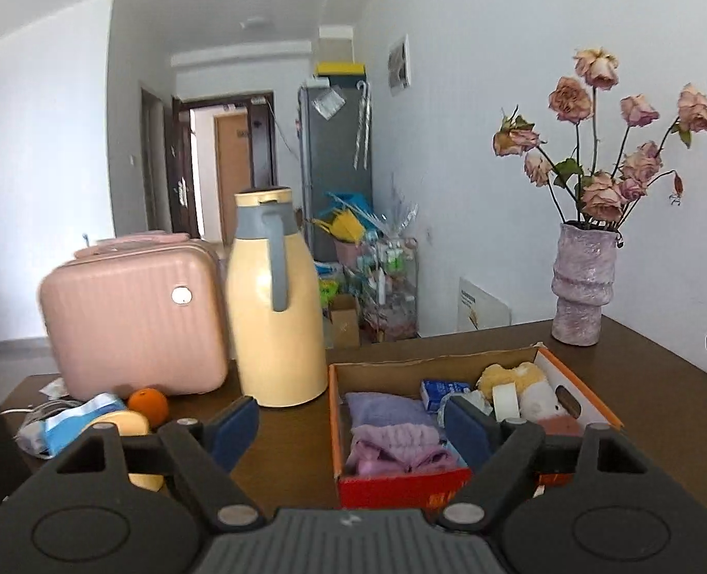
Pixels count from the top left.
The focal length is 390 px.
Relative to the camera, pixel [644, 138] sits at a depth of 0.64 meters.
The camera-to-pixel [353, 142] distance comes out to 3.02 meters.
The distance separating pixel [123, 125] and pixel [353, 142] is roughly 1.88 meters.
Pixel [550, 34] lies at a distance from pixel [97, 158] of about 2.71 meters.
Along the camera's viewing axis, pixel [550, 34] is 0.86 meters out.
